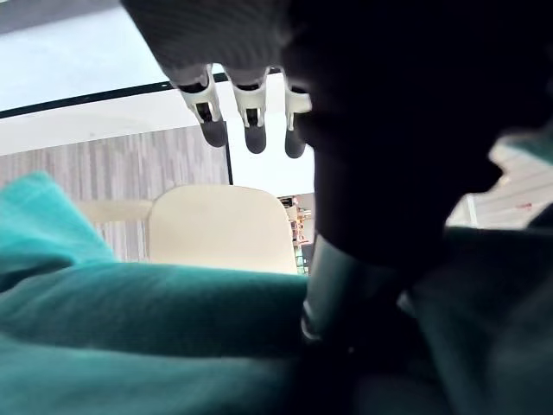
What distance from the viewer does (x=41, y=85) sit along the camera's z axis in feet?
0.91

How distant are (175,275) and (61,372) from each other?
3.4 cm

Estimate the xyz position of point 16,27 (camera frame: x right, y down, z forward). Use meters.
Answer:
(-0.296, -0.209, 0.279)

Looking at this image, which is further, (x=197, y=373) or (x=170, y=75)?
(x=170, y=75)

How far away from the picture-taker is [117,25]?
277 millimetres

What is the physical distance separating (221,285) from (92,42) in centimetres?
34.0

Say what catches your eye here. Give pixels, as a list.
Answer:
- garment (148, 337)

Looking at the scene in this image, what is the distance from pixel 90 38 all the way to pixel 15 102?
0.11 metres

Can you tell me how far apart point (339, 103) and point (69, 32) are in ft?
1.23

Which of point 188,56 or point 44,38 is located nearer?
point 188,56

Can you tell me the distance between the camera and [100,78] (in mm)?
274

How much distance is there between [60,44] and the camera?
276 millimetres

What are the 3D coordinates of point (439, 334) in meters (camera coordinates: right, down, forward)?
(0.030, 0.023, 0.050)

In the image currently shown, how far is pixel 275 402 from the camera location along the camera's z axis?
6.0 centimetres

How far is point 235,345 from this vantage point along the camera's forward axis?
6.5 centimetres

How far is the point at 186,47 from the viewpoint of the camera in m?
0.06

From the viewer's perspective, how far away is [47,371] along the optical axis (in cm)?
6.2

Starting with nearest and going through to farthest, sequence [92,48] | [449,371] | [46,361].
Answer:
[449,371]
[46,361]
[92,48]
